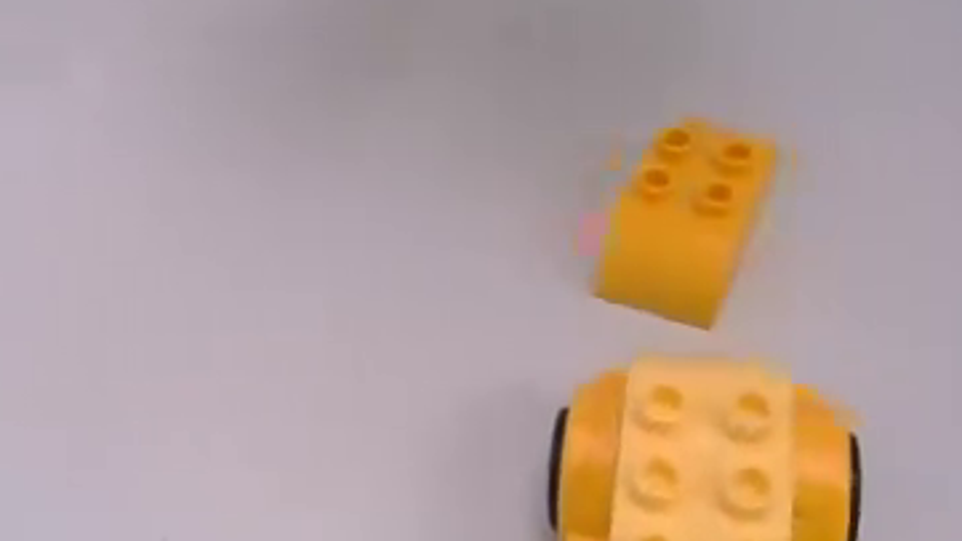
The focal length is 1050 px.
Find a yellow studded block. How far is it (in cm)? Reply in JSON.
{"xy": [683, 214], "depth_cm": 25.8}
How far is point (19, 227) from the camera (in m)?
0.314
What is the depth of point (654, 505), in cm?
18.5
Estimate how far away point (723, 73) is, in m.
0.327
